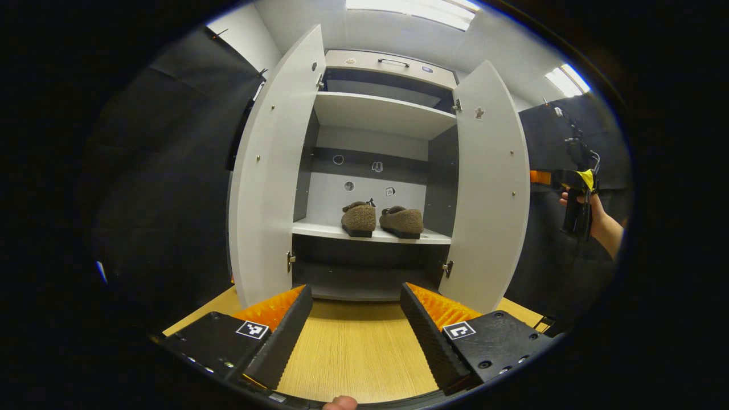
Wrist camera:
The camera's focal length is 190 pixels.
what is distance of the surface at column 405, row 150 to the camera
72.4 cm.
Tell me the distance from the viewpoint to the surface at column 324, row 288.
49.8 cm.
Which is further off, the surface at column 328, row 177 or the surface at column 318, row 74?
The surface at column 328, row 177.
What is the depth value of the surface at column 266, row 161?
26.9 cm.
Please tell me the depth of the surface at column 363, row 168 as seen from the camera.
70.3 cm.
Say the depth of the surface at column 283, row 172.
36.3 cm.
